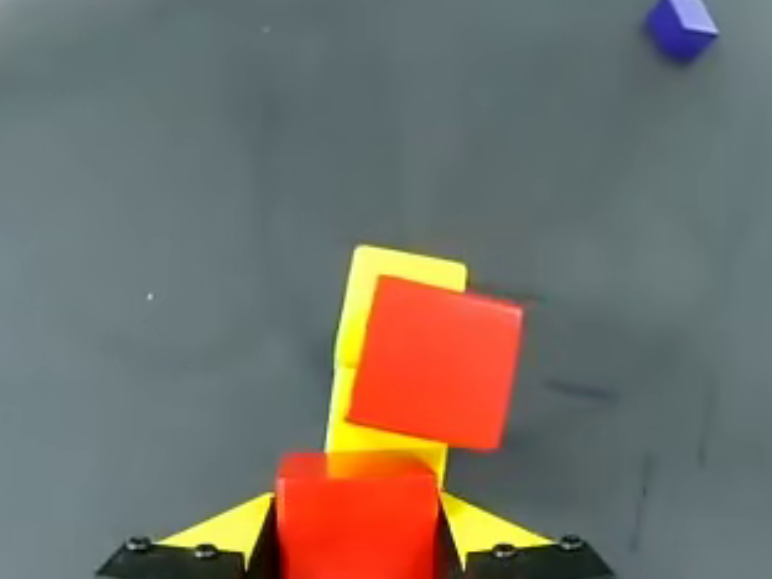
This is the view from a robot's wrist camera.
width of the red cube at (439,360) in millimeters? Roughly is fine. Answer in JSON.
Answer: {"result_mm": 30}
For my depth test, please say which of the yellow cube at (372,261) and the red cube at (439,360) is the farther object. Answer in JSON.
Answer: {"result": "yellow cube"}
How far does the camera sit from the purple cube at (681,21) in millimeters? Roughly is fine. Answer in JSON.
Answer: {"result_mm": 230}
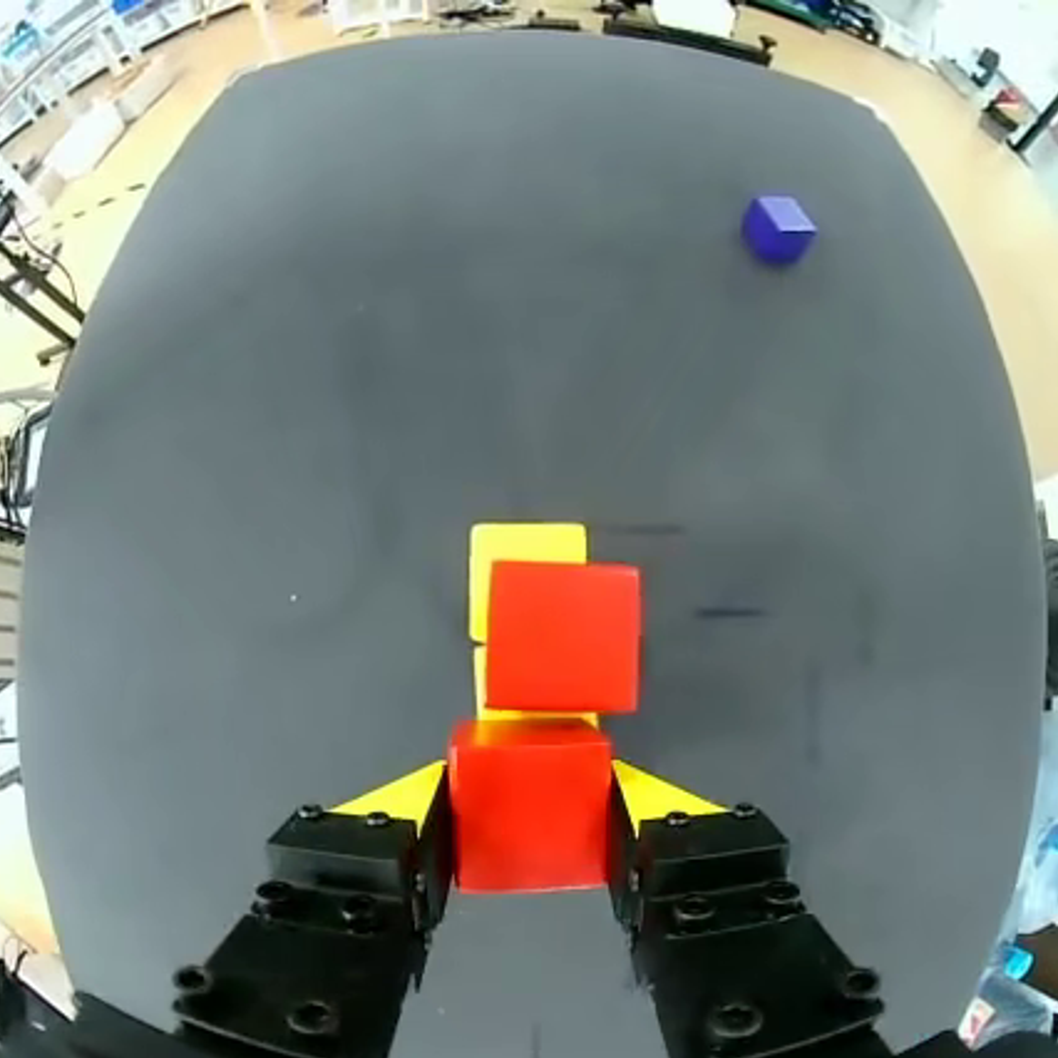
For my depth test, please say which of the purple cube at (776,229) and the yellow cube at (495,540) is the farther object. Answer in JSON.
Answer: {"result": "purple cube"}
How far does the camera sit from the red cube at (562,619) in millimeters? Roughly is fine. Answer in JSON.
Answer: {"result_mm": 104}
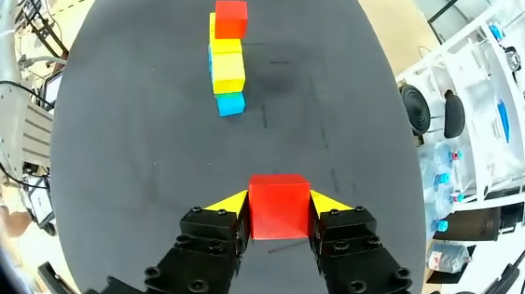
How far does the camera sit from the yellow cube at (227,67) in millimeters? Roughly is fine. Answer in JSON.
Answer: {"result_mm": 174}
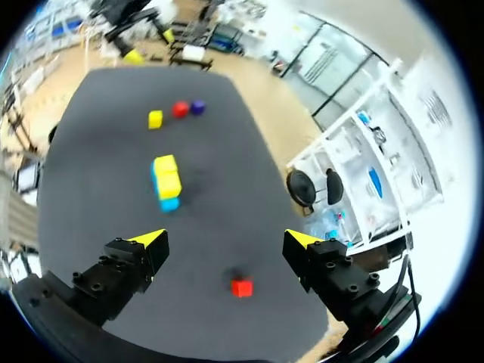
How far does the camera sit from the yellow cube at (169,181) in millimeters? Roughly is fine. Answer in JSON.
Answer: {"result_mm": 236}
